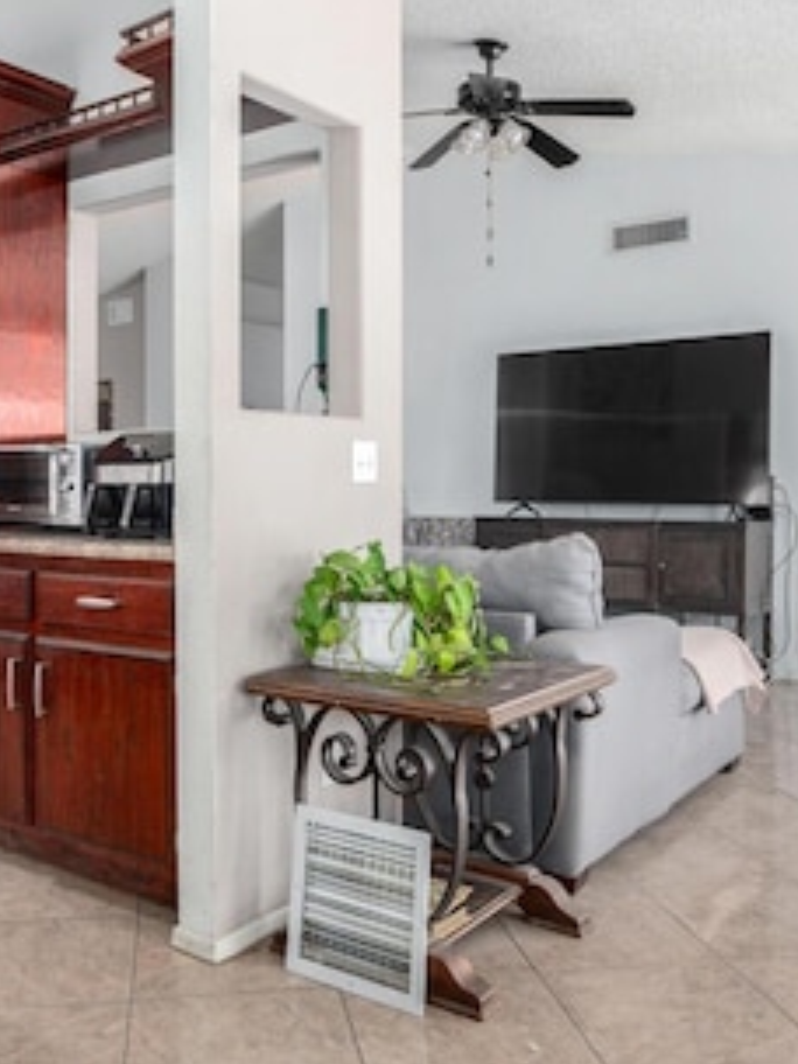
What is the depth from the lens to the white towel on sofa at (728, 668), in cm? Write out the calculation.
Edges: (687, 625), (720, 707)
Real size parallel to the image plane ≈ 28.8 cm
Apparent size = √((720 − 687)² + (707 − 625)²) = 88 px
Focal length ≈ 1140 px
Distance = focal length × real size / apparent size = 1140 × 28.8 / 88 = 373.1 cm
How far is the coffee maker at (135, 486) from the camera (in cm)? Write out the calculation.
Edges: (129, 434), (129, 537)
Real size parallel to the image plane ≈ 28.4 cm
Apparent size = 537 − 434 = 103 px
Distance = focal length × real size / apparent size = 1140 × 28.4 / 103 = 314.3 cm
